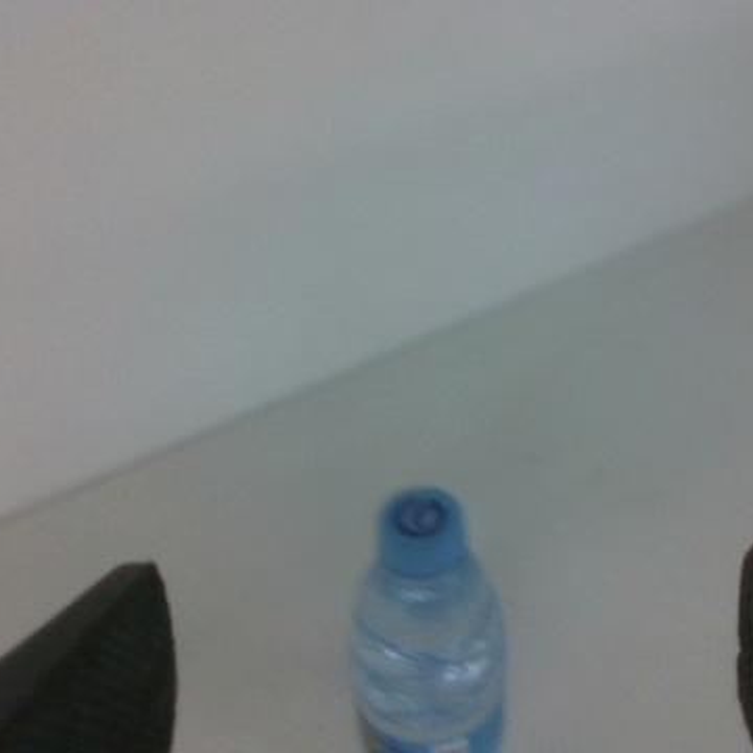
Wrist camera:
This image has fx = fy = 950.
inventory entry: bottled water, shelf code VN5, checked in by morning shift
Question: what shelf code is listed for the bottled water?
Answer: shelf code VN5

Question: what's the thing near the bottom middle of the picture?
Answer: a clear plastic bottle with a blue cap

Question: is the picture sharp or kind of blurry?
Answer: it's kind of blurry and a bit grainy.

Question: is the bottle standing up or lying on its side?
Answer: it's standing upright.

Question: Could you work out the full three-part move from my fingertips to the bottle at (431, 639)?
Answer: left: 0.2 inches, then down: 5.4 inches, then forward: 7.2 inches

